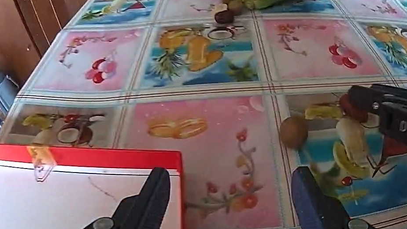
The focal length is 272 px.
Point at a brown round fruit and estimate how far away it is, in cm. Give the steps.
Location: (294, 131)
Edge pixels: (291, 150), (295, 116)
Span in pixels = √((295 - 291)² + (150 - 116)²) = 34 px
Physical span ≈ 2.6 cm
Distance = focal length × physical span / span in pixels = 272 × 2.6 / 34 = 20.8 cm
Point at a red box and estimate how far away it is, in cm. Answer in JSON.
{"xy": [65, 156], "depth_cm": 17.6}
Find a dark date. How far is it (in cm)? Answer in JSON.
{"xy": [222, 16], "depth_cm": 33.5}
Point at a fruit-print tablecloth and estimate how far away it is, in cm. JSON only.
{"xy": [233, 79], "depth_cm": 26.7}
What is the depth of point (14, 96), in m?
1.135
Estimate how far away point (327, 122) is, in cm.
22.5
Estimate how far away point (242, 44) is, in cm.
30.9
